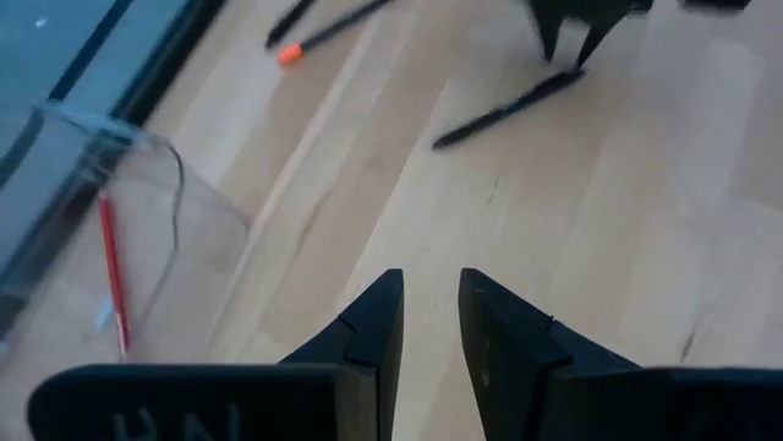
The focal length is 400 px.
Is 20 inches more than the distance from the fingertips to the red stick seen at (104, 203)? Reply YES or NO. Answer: YES
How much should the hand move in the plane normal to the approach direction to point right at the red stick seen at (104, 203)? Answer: 10.4 inches left and 1.8 inches down
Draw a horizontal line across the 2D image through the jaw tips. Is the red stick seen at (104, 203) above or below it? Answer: above
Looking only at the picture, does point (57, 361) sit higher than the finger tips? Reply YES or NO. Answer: NO
